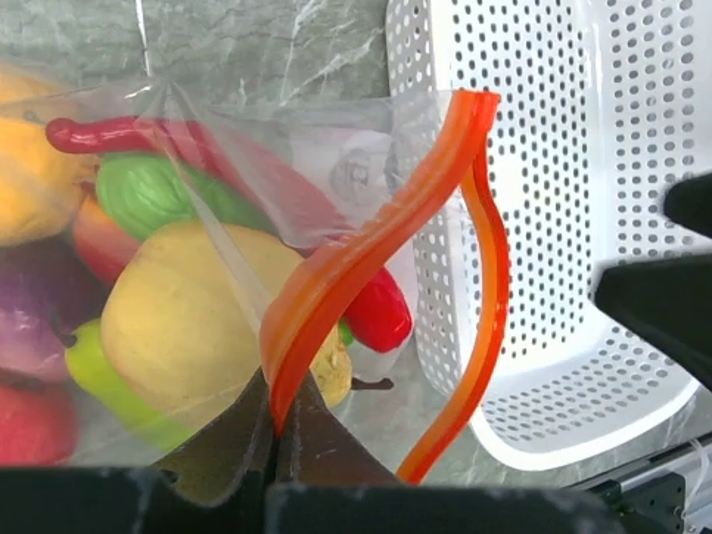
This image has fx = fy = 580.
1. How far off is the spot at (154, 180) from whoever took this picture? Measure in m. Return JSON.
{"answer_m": 0.216}
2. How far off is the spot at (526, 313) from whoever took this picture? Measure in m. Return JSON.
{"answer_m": 0.458}
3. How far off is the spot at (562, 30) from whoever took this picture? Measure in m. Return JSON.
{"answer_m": 0.450}
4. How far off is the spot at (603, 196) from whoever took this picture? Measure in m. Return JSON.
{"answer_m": 0.484}
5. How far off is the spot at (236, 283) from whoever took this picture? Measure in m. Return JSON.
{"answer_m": 0.191}
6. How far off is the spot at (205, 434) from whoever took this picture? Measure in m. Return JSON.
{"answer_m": 0.091}
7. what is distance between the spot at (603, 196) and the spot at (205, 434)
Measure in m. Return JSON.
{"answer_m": 0.460}
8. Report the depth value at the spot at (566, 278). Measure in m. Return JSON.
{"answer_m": 0.476}
